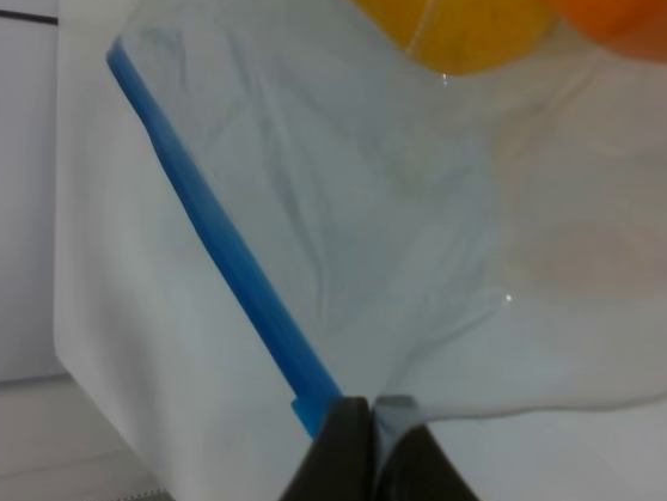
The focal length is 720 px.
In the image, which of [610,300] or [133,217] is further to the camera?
[133,217]

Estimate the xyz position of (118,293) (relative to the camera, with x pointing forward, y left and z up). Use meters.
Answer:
(0.583, 0.172, -0.035)

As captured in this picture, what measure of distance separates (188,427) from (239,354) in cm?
9.1

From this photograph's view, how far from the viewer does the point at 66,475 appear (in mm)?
975

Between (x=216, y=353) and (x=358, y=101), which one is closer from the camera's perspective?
(x=358, y=101)

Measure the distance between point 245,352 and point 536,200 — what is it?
22.3 centimetres

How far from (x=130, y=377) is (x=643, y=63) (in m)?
0.452

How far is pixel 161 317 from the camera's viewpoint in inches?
20.52

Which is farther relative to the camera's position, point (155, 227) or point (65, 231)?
point (65, 231)

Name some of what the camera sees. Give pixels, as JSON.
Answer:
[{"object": "zipper strip", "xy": [222, 246]}]

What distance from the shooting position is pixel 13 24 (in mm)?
666

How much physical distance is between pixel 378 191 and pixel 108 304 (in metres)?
0.351

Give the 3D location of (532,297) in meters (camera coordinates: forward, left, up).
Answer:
(0.265, -0.074, -0.017)

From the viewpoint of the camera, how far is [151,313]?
0.536 m

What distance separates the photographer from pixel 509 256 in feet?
0.895

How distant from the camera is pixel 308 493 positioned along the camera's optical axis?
8.6cm

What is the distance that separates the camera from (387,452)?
0.096m

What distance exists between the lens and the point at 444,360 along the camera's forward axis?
0.972 ft
